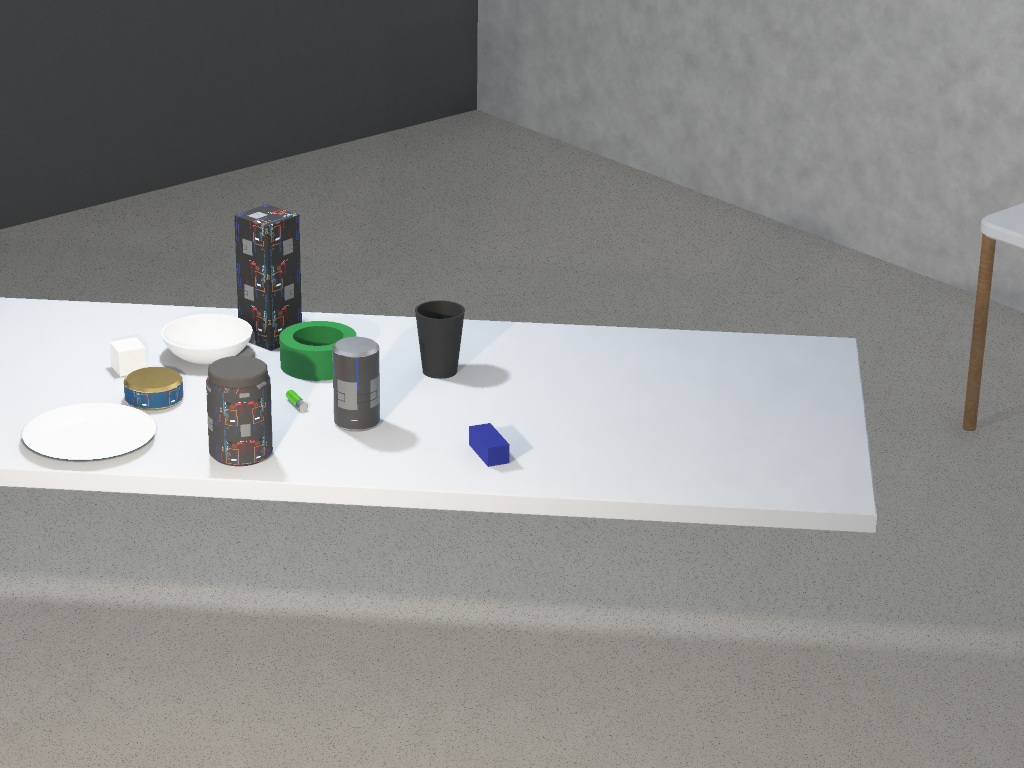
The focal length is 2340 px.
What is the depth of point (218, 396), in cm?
317.8
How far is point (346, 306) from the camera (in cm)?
542.7
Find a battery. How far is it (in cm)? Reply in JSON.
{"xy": [297, 400], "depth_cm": 338.8}
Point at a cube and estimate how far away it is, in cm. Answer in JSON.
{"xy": [127, 356], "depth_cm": 347.8}
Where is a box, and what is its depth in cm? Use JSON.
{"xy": [268, 272], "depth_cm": 352.7}
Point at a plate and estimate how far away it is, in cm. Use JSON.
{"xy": [89, 431], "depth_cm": 330.6}
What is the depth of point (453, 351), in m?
3.482
